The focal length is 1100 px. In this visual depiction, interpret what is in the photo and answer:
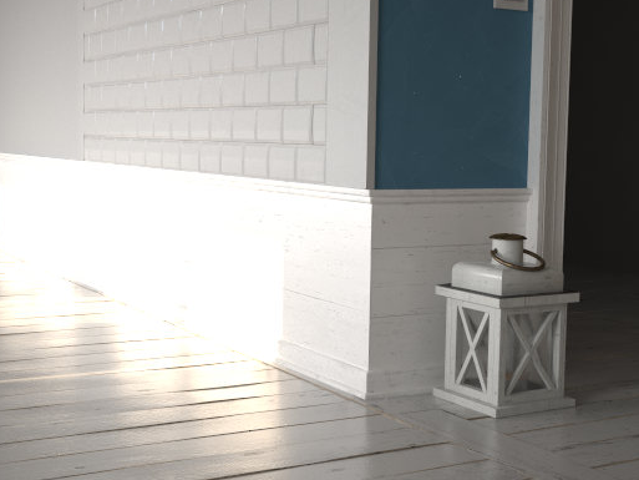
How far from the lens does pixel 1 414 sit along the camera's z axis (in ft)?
9.55

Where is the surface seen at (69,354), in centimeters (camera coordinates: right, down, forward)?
(-83, 38, 370)

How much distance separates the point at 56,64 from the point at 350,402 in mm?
3363

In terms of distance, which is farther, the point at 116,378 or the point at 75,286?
the point at 75,286

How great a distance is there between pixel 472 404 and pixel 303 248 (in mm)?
775

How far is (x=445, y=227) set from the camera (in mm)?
3221

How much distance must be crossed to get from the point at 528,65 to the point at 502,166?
32cm

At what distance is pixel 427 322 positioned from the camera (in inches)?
127

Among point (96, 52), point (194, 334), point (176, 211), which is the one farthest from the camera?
point (96, 52)

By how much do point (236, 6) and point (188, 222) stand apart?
0.91m

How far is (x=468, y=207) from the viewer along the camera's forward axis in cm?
326

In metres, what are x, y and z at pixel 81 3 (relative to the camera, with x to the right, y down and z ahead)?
(-1.13, -1.13, 5.30)

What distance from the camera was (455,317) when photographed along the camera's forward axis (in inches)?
122

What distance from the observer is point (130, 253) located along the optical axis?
4874 millimetres

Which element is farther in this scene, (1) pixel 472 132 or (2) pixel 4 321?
(2) pixel 4 321

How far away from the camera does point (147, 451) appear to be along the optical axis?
8.49 feet

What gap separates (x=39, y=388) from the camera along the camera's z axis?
3.21 metres

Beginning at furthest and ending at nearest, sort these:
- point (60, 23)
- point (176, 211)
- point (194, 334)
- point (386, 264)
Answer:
1. point (60, 23)
2. point (176, 211)
3. point (194, 334)
4. point (386, 264)

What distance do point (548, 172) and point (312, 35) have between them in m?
0.83

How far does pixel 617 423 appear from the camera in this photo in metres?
2.90

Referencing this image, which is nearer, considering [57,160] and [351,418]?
[351,418]

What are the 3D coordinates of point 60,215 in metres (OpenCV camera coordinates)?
(-1.35, -0.13, 5.80)

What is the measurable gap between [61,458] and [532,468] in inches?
42.2
